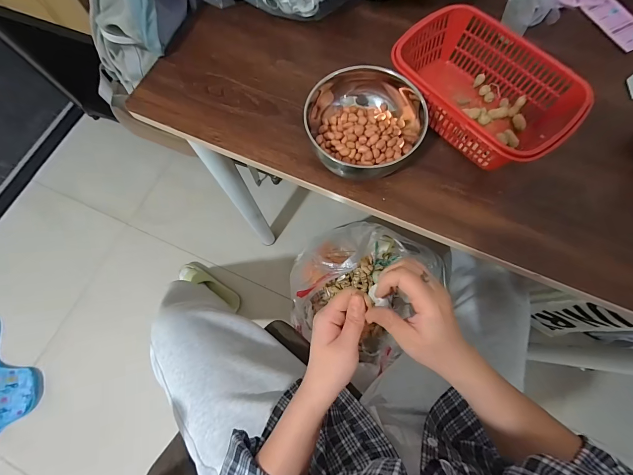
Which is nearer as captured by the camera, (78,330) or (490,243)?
(490,243)

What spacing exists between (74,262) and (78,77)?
681 millimetres

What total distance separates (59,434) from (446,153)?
4.591ft

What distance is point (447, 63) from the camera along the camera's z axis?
39.8cm

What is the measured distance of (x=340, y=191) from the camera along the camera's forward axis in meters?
0.35

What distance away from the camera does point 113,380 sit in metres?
1.10

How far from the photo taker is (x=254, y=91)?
15.66 inches

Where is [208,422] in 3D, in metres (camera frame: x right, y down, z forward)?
(-0.161, 0.276, 0.439)

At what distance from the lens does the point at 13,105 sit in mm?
1317

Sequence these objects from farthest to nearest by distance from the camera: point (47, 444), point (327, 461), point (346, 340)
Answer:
point (47, 444), point (327, 461), point (346, 340)

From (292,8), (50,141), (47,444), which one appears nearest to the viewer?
(292,8)

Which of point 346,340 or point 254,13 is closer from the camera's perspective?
point 346,340

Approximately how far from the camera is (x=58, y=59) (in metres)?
1.01

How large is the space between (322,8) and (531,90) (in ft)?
0.97

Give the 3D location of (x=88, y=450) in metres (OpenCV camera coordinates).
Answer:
(-0.790, 0.738, 1.016)

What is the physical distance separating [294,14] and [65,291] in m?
1.14

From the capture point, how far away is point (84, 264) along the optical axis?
3.529 feet

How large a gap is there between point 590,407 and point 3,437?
1878mm

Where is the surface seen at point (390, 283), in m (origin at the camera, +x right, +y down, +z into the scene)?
(0.074, 0.047, 0.296)

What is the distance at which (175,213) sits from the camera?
45.42 inches

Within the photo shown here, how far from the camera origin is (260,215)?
848 mm

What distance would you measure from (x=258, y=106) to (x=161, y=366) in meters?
0.45

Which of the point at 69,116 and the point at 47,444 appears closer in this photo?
the point at 47,444
